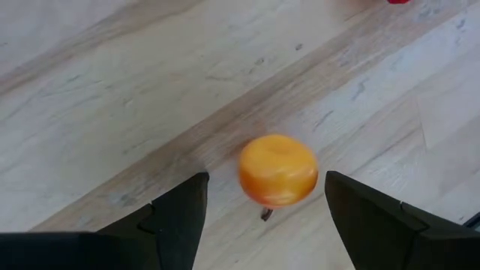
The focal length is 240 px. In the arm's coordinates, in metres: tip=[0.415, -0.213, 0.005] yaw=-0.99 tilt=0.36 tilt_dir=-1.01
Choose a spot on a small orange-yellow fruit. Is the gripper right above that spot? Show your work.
Small orange-yellow fruit: at (277, 162)
Spot straight below the gripper: (264, 179)
Gap right in the image ≈ -0.001 m
Gap up in the image ≈ 0.014 m
Image right, in the arm's axes = (cos(yaw), sin(yaw)) = (cos(-0.99), sin(-0.99)) = (0.549, -0.836)
Image up, in the arm's axes = (-sin(yaw), cos(yaw)) = (0.836, 0.549)
Move = gap right × image right + gap up × image up = -0.001 × (0.549, -0.836) + 0.014 × (0.836, 0.549) = (0.011, 0.009) m
Goal = tip + move = (0.415, -0.213) + (0.011, 0.009) = (0.426, -0.204) m
Distance to move = √(0.011² + 0.009²) = 0.014 m
Lined up (within 0.02 m)? 0.014 < 0.02, so yes
